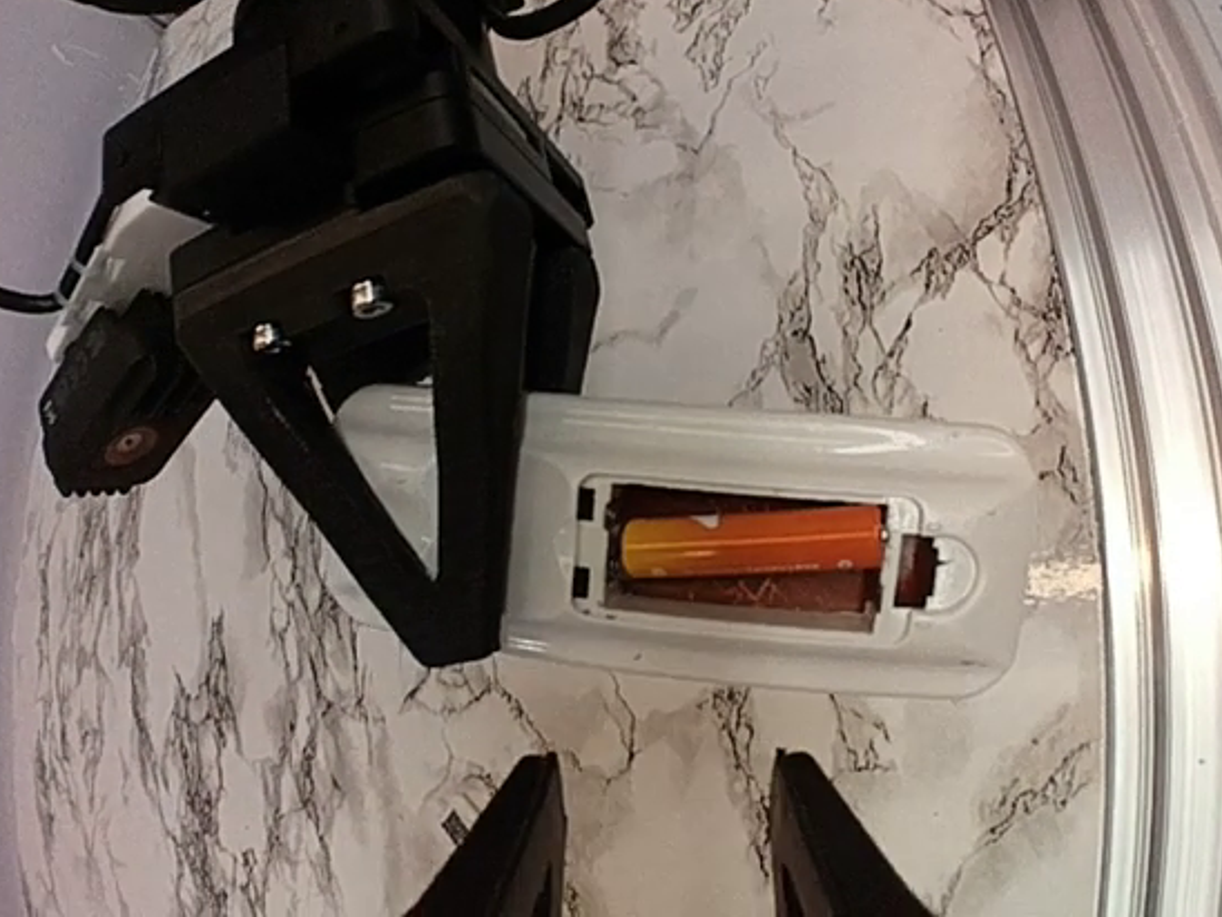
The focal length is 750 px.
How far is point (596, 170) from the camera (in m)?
0.307
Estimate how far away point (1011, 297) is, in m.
0.227
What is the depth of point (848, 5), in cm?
28.3
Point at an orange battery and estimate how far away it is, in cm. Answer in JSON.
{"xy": [801, 538], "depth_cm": 11.6}
